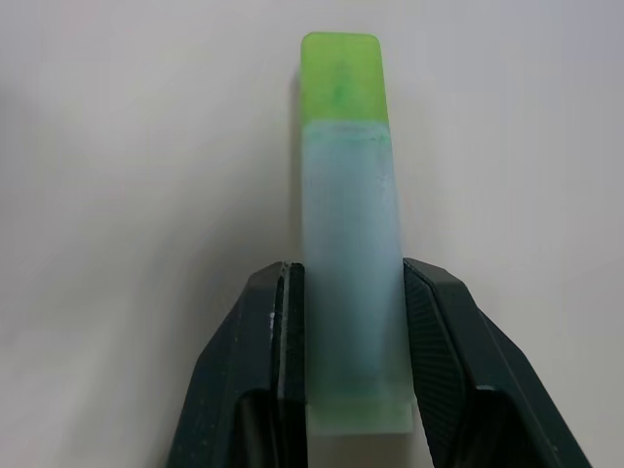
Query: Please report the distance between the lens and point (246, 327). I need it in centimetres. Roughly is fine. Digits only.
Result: 7
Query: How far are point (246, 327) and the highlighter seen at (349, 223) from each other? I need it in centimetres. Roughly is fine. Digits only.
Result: 4
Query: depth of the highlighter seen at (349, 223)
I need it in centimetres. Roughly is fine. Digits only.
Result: 9
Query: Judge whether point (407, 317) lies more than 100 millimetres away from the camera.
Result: no
